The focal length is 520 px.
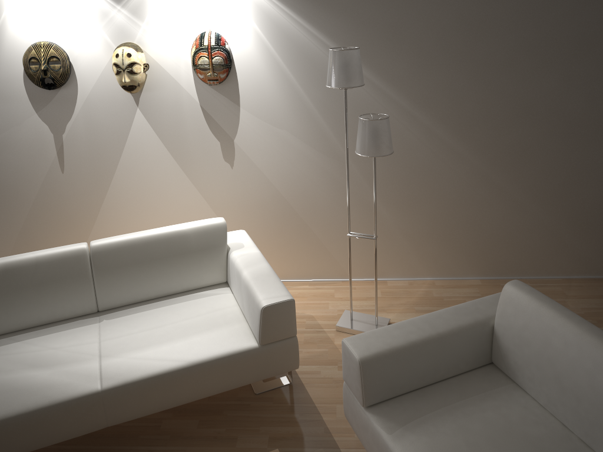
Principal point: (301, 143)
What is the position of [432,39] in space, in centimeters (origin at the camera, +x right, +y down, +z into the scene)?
(81, -64, 318)

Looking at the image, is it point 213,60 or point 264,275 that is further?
point 213,60

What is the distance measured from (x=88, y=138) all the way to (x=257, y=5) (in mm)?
1463

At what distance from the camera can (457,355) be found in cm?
211

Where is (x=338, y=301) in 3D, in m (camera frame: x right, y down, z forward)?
(0.24, 1.04, 3.39)

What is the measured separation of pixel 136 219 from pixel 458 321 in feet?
7.68

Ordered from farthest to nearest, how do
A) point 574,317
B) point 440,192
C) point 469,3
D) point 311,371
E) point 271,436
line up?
point 440,192
point 469,3
point 311,371
point 271,436
point 574,317

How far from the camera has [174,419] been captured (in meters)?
2.48

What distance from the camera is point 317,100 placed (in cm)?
332

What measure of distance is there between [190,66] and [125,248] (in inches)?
48.1

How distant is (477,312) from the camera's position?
222 cm

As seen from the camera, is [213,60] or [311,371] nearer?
[311,371]

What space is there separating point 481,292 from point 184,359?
2.04m

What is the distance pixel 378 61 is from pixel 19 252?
2.90 m

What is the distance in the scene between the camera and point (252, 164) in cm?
346

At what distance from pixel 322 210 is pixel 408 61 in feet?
3.76

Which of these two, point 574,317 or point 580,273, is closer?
point 574,317

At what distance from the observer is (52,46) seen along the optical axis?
3304mm

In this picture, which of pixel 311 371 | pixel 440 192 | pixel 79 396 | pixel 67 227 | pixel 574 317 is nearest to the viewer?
pixel 574 317

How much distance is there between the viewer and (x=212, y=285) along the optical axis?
2907 millimetres

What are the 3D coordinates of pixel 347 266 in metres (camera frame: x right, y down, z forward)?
(0.32, 0.86, 3.62)

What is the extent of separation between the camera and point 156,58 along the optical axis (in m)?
3.31

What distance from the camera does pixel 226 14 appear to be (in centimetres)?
322
